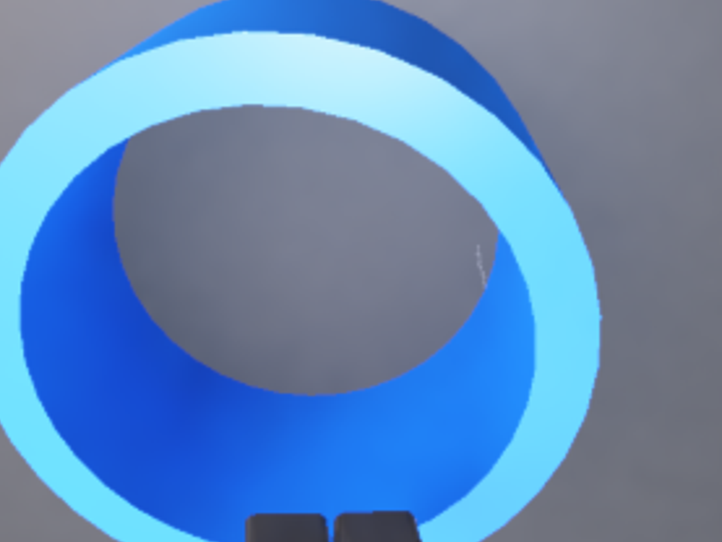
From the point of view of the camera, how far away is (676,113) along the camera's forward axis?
147mm

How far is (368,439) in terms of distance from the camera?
0.522ft

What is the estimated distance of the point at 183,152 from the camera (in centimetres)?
15.4

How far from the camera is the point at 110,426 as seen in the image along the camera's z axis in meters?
0.139

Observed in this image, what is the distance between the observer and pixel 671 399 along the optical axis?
0.175 m

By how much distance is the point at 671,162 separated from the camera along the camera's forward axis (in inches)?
5.96

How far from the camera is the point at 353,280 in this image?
0.165 metres

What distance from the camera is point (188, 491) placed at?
0.465 ft

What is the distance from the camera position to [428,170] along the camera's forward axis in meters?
0.154
